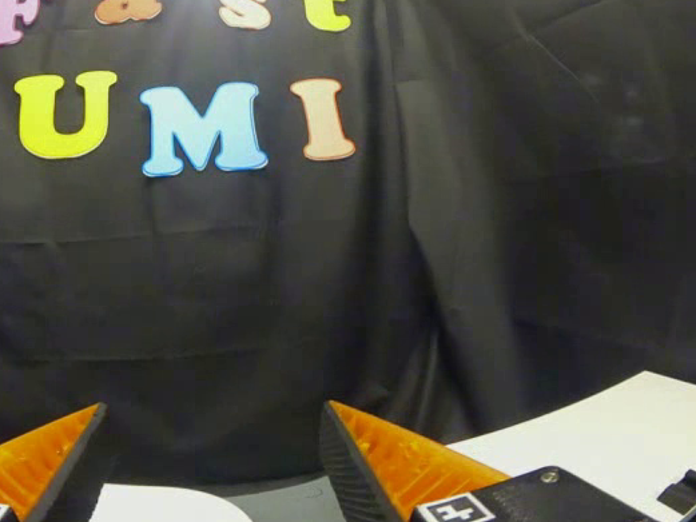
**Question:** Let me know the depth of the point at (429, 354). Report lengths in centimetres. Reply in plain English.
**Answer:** The distance from the camera to the point at (429, 354) is 114.1 cm.

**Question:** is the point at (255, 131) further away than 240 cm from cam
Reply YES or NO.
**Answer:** NO

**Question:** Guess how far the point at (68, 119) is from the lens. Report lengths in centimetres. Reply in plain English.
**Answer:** The z-distance from the camera to the point at (68, 119) is 96.0 cm.

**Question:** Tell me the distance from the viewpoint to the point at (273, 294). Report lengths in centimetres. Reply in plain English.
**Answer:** The point at (273, 294) lies at roughly 113.6 cm from the camera.

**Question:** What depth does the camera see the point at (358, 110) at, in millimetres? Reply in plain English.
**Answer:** From where the picture was taken, the point at (358, 110) is about 1271 mm away.

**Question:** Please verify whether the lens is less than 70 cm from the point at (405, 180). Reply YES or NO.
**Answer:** NO

